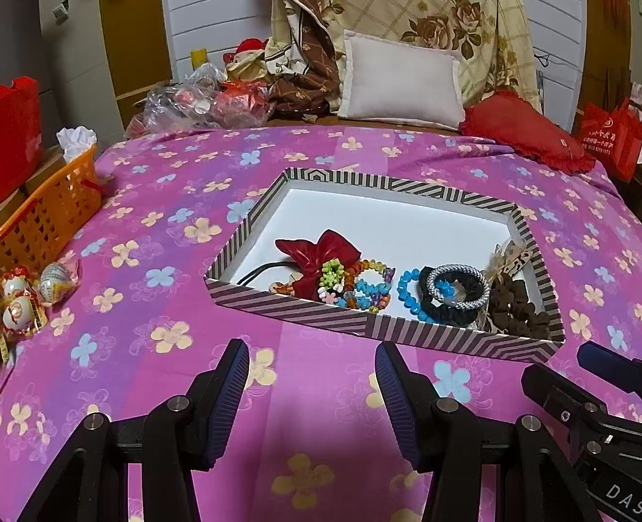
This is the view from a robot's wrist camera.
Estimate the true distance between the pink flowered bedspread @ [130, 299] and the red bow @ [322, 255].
21.7 cm
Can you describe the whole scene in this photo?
A shallow box with a striped rim sits on a purple and pink flowered cloth, holding hair ties, bracelets and a dark red bow. Black gripper parts reach in from the bottom and right edges. An orange basket is on the left, with pillows and bundled fabric at the back.
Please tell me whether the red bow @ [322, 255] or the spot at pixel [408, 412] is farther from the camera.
the red bow @ [322, 255]
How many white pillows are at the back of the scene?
One white pillow
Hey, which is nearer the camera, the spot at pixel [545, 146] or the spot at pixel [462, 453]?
the spot at pixel [462, 453]
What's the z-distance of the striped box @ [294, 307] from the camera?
23.8 cm
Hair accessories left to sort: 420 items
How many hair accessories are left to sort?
There are 420 items left to sort.
